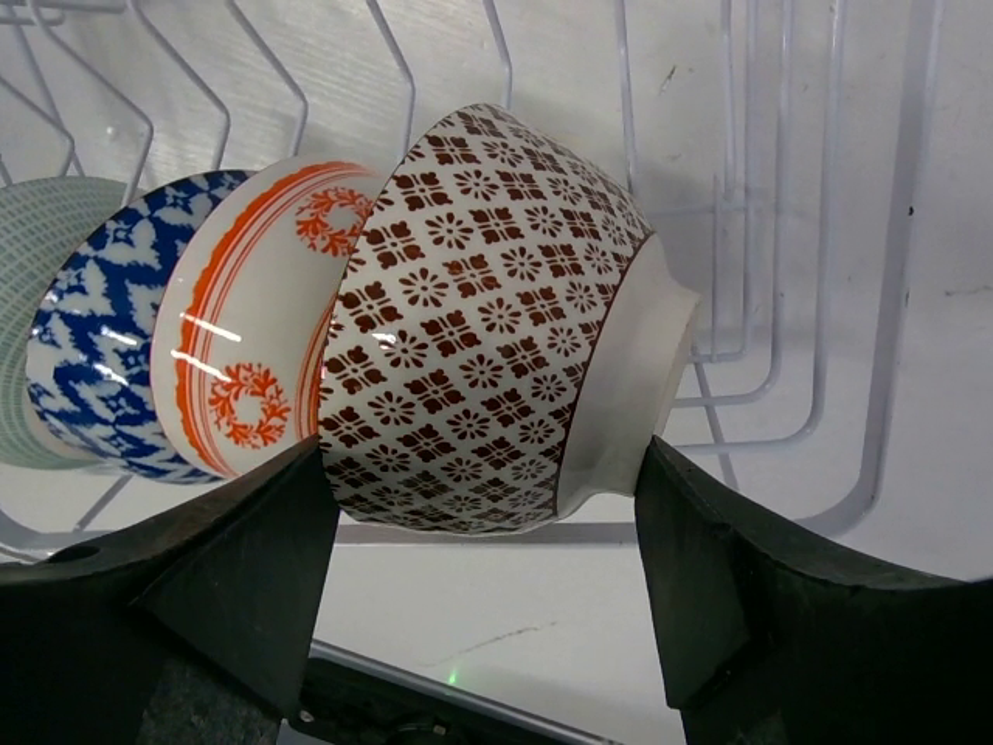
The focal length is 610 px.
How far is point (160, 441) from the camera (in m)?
0.18
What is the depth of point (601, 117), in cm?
23.8
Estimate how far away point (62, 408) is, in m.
0.17
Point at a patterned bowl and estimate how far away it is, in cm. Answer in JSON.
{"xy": [95, 318], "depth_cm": 16.3}
